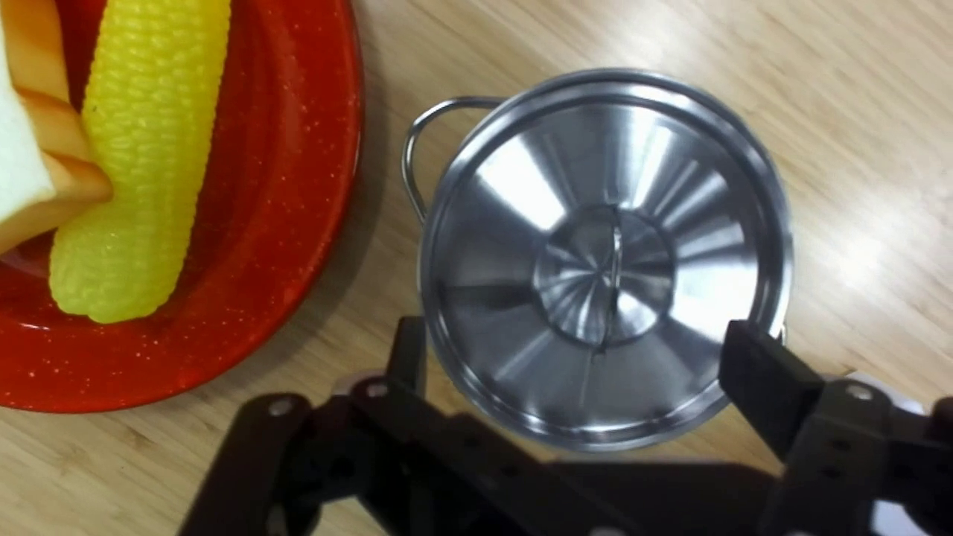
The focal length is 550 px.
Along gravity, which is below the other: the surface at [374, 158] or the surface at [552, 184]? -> It's the surface at [374, 158].
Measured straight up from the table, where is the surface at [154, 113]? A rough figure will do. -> It's 3cm up.
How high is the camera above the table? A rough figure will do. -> It's 23cm up.
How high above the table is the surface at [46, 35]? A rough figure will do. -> It's 3cm up.
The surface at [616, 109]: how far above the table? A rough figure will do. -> Its height is 4cm.
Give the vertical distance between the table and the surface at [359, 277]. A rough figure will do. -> Its height is 0cm.
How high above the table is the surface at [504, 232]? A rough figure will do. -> Its height is 4cm.
